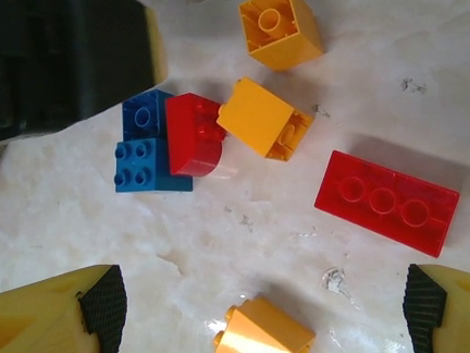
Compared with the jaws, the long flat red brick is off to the right.
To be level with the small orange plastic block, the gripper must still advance eight centimetres.
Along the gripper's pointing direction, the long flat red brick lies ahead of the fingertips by ten centimetres.
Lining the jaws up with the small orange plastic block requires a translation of zero centimetres left and twelve centimetres down.
